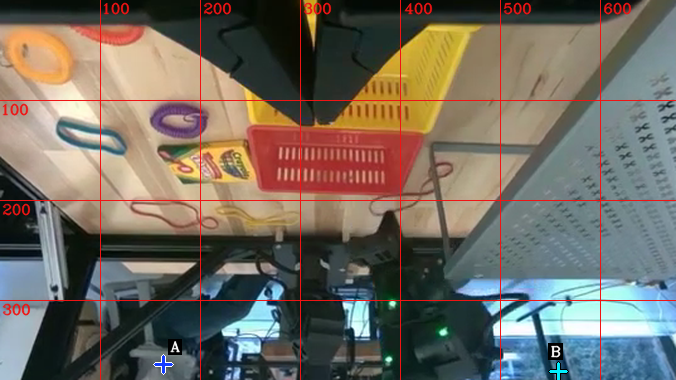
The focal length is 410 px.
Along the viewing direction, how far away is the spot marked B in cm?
I'd say 402 cm.
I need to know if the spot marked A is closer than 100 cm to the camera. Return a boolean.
False
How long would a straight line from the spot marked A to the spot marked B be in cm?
Best guess: 382 cm.
